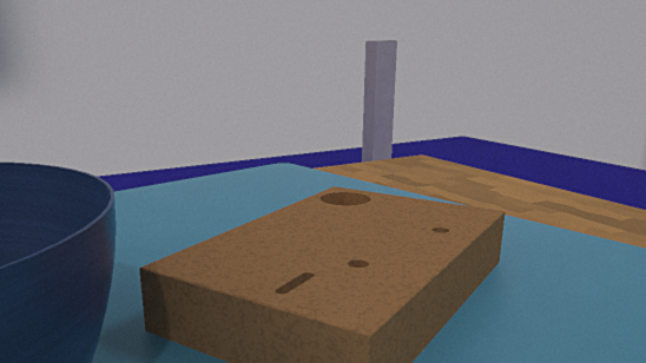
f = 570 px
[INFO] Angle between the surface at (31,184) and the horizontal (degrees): 85
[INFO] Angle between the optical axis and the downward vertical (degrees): 77
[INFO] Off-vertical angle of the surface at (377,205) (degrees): 90
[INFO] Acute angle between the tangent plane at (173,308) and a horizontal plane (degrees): 90
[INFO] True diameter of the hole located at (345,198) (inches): 1
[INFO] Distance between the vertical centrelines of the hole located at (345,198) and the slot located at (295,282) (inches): 4
